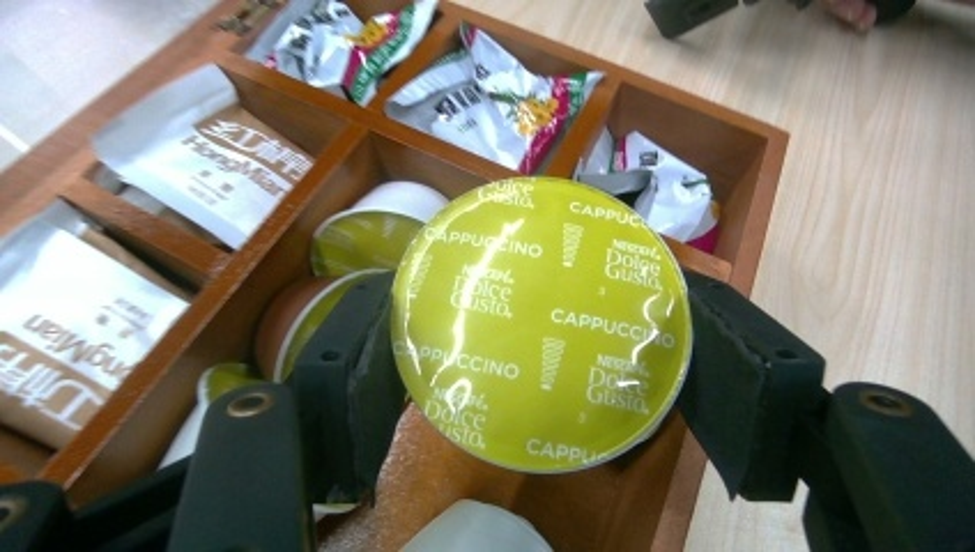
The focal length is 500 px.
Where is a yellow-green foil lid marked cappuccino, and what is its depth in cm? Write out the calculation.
Position in the image: (543, 313)
Endpoints: (394, 325), (688, 325)
Size in the image = 688 - 394 = 294 px
Real size ≈ 5.0 cm
Distance = focal length × real size / size in the image = 500 × 5.0 / 294 = 8.5 cm
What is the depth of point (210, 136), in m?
0.165
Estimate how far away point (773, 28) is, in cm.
27.6
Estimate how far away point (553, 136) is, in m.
0.174
